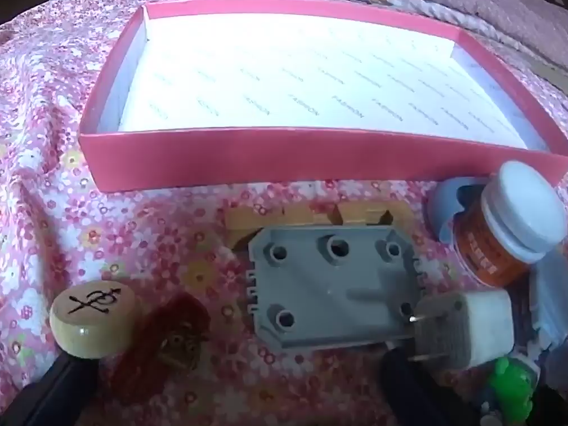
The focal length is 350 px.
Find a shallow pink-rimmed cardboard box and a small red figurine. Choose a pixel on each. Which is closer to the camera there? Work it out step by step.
Shallow pink-rimmed cardboard box: pixel (209, 90), depth ≈ 18.3 cm
Small red figurine: pixel (168, 339), depth ≈ 10.2 cm
Compare the depths: 10.2 < 18.3
Closer: small red figurine
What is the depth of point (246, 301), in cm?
12.1
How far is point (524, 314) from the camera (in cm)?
10.4
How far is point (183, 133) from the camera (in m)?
0.12
